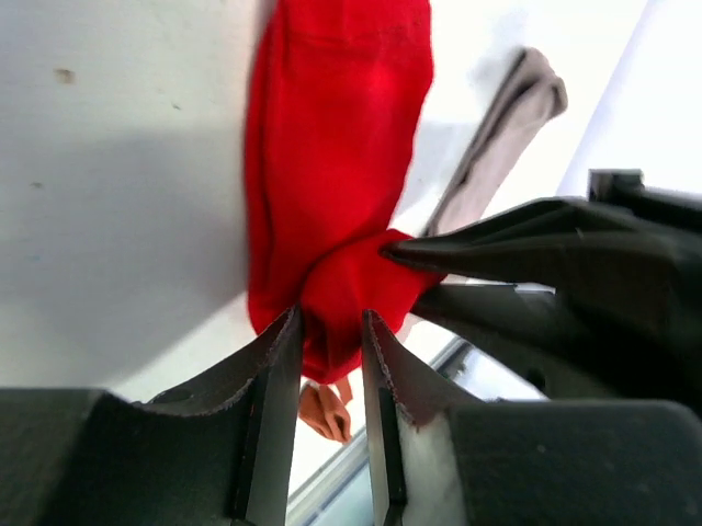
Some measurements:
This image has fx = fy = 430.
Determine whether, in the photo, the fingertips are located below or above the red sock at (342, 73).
Below

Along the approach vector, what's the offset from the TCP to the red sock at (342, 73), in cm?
About 5.0 cm

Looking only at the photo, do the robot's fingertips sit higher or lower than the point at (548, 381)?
Higher

